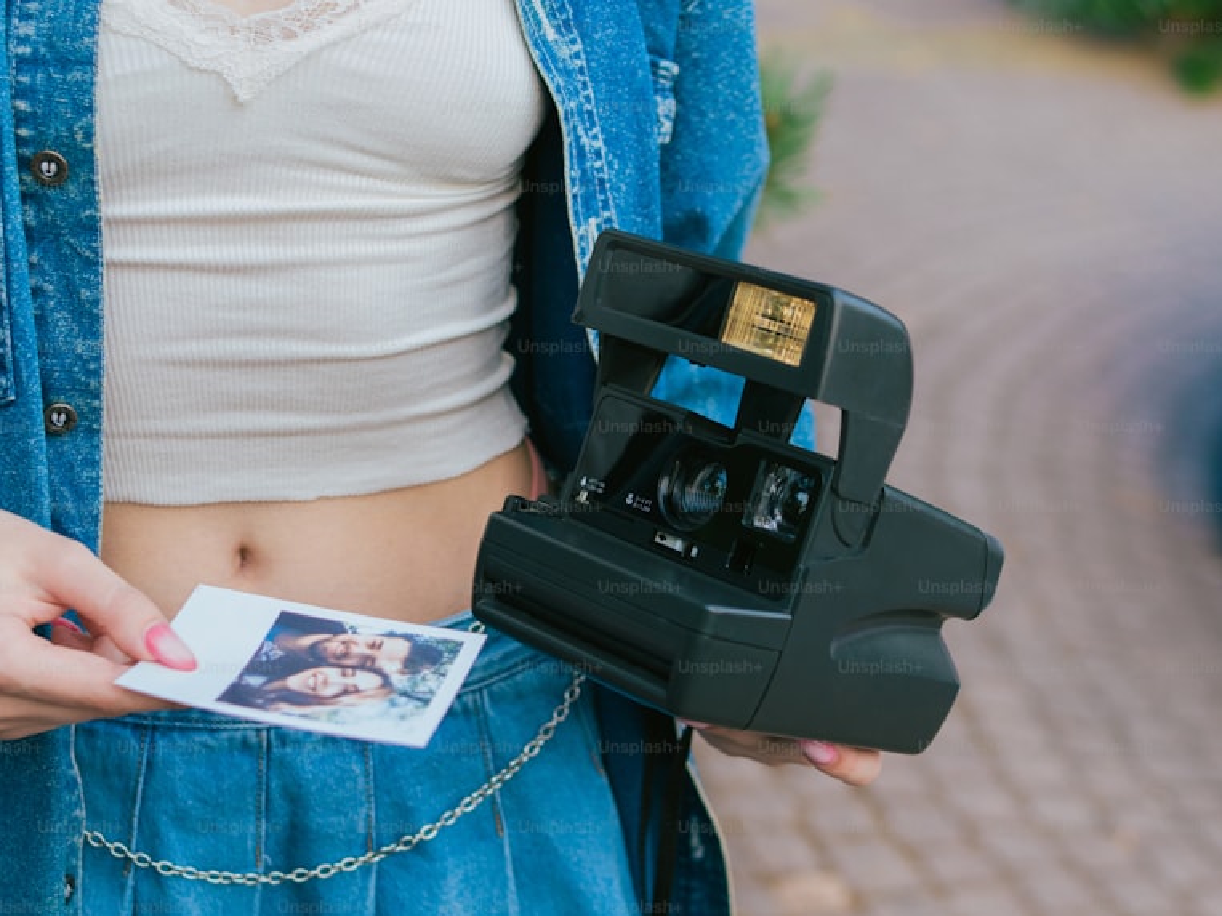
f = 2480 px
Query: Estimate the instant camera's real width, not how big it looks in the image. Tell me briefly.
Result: 137 mm
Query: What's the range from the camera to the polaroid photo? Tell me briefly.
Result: Close to 778 mm.
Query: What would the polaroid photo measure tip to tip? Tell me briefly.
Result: I'd say 105 mm.
